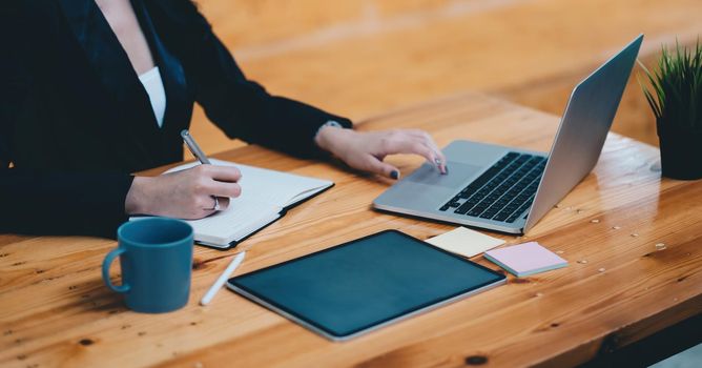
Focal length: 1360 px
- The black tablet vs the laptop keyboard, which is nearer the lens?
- the black tablet
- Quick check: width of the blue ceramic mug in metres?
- 0.09 m
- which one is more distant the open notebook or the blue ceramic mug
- the open notebook
